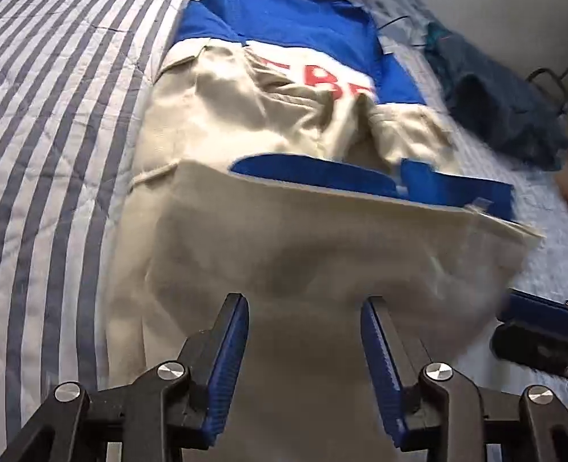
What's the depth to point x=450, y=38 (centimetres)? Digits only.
47.6
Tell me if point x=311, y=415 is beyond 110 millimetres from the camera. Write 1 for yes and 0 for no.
1
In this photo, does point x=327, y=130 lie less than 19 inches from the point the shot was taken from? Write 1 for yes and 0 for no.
1
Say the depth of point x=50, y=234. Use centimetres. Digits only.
17.8
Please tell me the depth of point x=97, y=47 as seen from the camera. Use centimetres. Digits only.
26.5
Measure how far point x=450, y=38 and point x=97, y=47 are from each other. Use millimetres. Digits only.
521
